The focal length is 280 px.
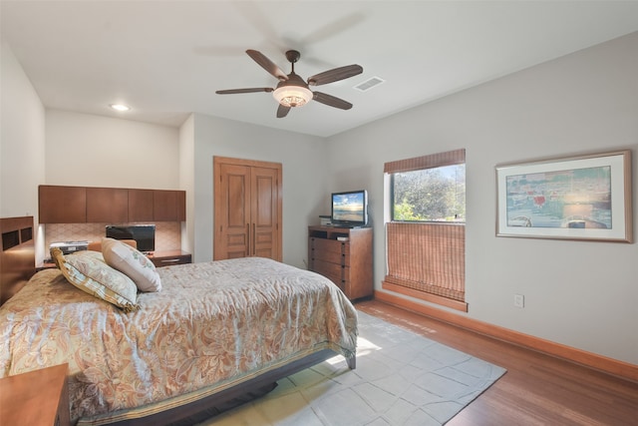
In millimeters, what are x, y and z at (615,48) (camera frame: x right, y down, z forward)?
(2415, -1339, 2262)

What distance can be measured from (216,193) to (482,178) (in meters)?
3.45

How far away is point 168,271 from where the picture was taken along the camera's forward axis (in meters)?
2.58

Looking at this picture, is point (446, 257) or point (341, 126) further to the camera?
point (341, 126)

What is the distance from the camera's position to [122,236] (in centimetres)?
388

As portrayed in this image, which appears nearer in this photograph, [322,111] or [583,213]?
[583,213]

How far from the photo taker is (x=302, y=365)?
2107mm

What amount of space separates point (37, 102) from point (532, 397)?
558 centimetres

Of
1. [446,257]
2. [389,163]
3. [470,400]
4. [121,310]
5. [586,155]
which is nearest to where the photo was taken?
[121,310]

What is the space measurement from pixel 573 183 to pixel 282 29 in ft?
9.16

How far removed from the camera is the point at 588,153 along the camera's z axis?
7.84ft

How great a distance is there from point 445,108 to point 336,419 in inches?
133

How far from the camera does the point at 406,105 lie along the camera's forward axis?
369 centimetres

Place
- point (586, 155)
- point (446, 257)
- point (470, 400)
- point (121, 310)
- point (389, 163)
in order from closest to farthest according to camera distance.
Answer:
point (121, 310) < point (470, 400) < point (586, 155) < point (446, 257) < point (389, 163)

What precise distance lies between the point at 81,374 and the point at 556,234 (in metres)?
3.58

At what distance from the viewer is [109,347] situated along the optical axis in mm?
1409

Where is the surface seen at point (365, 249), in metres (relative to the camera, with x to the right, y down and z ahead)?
(0.71, 0.56, 4.25)

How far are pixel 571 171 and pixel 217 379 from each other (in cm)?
327

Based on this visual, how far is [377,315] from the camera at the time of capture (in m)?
3.62

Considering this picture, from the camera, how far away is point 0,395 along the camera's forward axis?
0.97 metres

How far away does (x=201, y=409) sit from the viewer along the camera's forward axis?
5.49 feet

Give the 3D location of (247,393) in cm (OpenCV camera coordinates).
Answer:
(-52, 131, 201)

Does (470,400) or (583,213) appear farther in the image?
(583,213)
